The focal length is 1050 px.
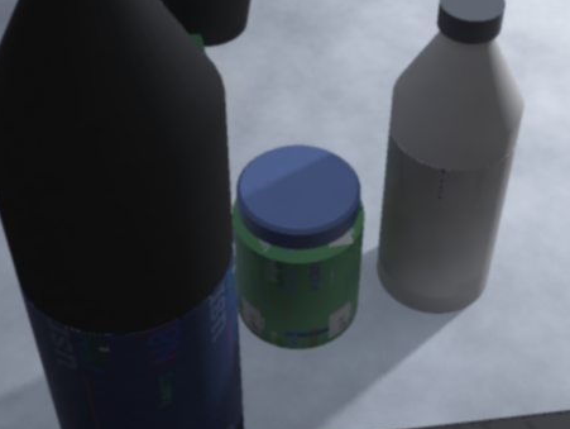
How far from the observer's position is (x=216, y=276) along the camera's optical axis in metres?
0.40

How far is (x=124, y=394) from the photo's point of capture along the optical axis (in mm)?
422

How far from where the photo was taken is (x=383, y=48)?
0.76 metres

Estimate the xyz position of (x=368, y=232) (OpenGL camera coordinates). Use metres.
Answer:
(0.051, -0.011, -0.635)

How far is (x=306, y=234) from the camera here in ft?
1.66

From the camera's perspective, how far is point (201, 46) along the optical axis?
2.359ft

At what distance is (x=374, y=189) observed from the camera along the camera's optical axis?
0.66 m

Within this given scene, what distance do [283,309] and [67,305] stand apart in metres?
0.18

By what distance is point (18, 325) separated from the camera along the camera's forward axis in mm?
588

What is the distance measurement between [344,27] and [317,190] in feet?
0.93

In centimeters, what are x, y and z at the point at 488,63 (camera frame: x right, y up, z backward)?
(9.5, 7.0, -48.5)

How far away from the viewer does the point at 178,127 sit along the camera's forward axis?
1.121 ft

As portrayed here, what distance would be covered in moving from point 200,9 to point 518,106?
29.4 centimetres

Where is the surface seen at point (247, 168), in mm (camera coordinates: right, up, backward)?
(-19, 23, -533)

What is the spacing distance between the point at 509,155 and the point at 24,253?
25.5 centimetres

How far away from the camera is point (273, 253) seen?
1.699 ft
